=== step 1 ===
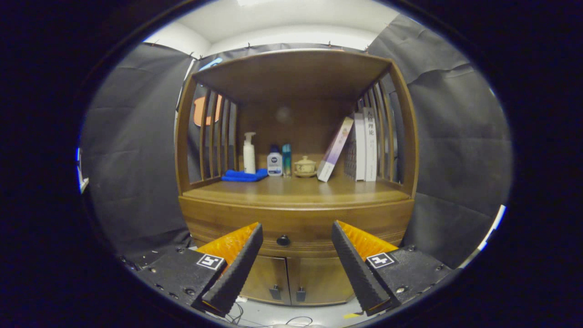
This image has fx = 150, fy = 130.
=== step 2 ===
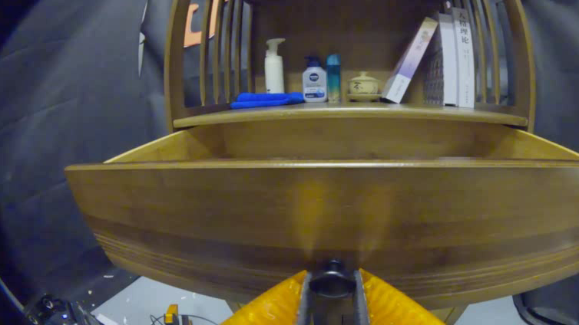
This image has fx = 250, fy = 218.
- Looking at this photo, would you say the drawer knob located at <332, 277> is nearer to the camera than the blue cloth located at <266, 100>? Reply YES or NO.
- YES
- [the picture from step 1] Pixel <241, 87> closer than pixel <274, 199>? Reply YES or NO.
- NO
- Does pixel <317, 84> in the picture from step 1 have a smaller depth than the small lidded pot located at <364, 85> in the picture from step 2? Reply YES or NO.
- YES
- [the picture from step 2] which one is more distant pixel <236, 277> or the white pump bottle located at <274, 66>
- the white pump bottle located at <274, 66>
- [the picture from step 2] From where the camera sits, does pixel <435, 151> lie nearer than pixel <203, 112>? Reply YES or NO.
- YES
